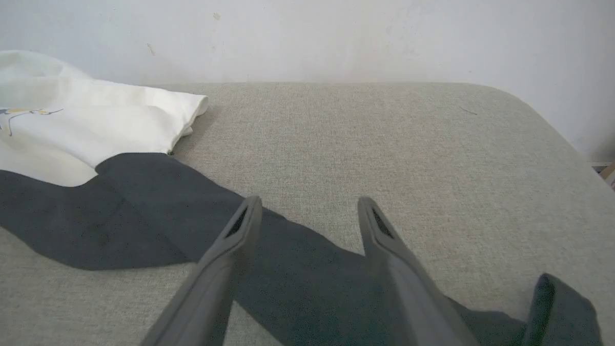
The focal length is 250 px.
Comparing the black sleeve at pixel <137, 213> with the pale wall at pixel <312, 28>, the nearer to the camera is the black sleeve.
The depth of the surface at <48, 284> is 142mm.
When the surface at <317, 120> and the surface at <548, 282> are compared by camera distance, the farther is the surface at <317, 120>.
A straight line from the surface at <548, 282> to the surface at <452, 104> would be 215mm long.
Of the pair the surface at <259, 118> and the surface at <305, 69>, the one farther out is the surface at <305, 69>.
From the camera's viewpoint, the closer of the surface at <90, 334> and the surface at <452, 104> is the surface at <90, 334>.
